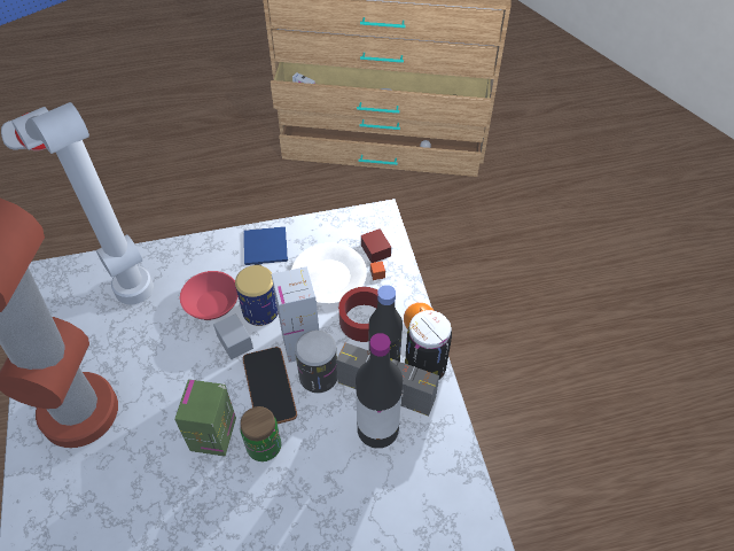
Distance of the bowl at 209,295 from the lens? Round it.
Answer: ~1.5 metres
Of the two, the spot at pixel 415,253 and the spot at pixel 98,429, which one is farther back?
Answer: the spot at pixel 415,253
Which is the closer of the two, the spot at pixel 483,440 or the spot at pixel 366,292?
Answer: the spot at pixel 366,292
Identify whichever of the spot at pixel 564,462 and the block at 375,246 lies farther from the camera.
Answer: the spot at pixel 564,462
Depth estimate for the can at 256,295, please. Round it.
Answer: ~1.4 metres
